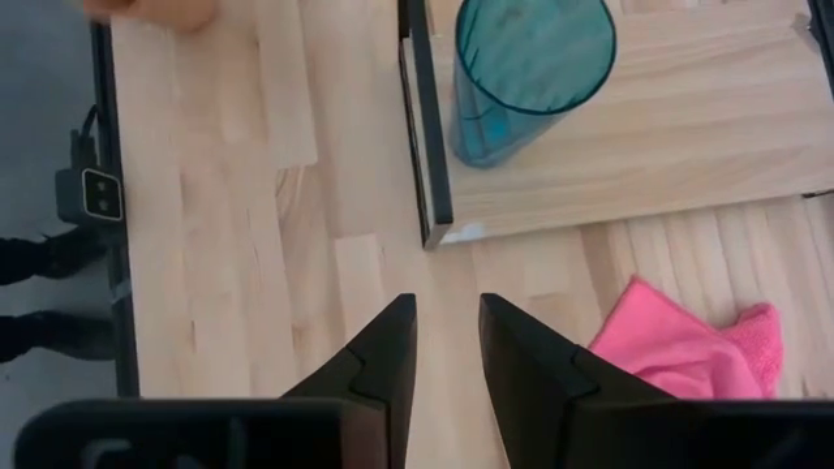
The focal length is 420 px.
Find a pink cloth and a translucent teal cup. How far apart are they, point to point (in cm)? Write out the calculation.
Pink cloth: at (684, 352), depth: about 39.8 cm
Translucent teal cup: at (528, 65), depth: about 31.7 cm
Gap across the image: about 29.4 cm
Depth gap = 39.8 - 31.7 = 8.1 cm
Total distance = sqrt(gap across the image^2 + depth gap^2) = sqrt(29.4^2 + 8.1^2) = 30.5 cm
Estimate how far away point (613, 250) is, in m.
0.426
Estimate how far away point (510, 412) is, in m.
0.084
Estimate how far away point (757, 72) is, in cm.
40.8
